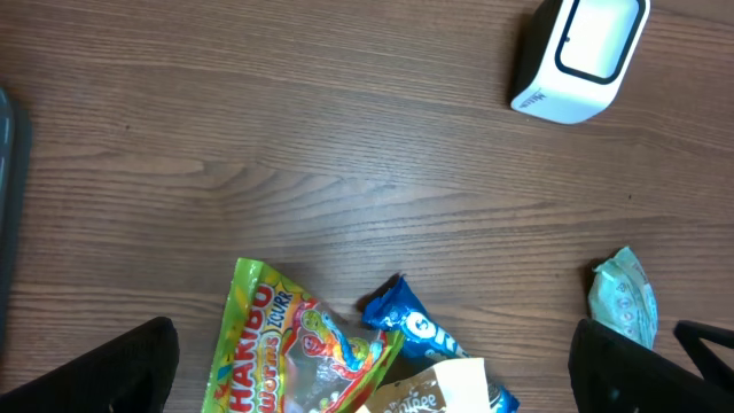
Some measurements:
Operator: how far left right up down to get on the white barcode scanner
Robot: 20.5 cm right / 6.8 cm up
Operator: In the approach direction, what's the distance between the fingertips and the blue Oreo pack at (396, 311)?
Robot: 20.0 cm
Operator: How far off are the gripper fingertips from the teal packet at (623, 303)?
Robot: 39.9 cm
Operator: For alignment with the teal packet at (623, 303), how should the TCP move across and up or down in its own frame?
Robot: 26.5 cm right / 18.6 cm down
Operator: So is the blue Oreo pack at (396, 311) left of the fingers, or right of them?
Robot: right
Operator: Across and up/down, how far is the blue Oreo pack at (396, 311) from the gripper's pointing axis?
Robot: 2.6 cm right / 16.8 cm down
